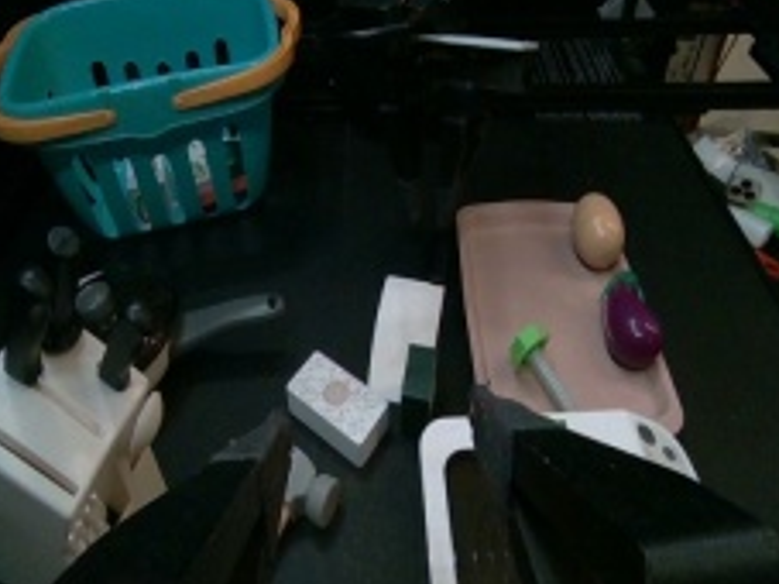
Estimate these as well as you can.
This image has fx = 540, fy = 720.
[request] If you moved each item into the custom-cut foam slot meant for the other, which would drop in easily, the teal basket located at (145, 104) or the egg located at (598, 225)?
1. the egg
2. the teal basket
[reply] 1
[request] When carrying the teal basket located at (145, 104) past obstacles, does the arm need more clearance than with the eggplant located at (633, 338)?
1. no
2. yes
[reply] 2
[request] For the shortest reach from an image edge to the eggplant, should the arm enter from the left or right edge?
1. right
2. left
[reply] 1
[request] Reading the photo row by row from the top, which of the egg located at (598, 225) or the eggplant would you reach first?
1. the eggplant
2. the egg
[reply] 2
